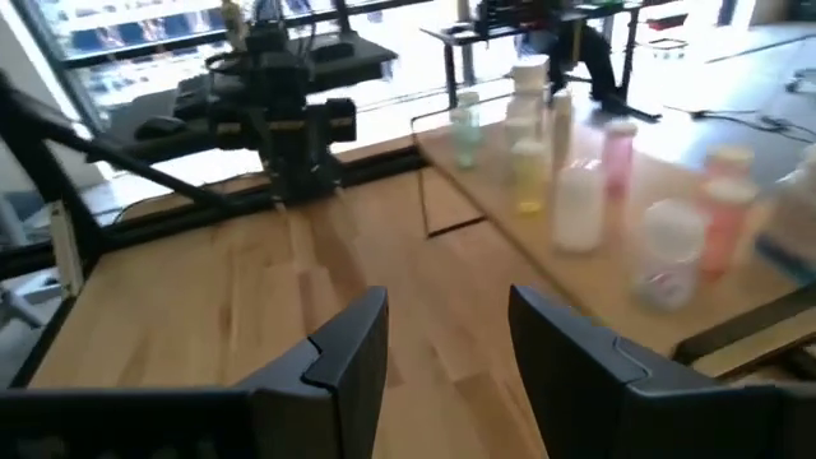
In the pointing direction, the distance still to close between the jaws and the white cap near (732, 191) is 0.140 metres.
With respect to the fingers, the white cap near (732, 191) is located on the right.
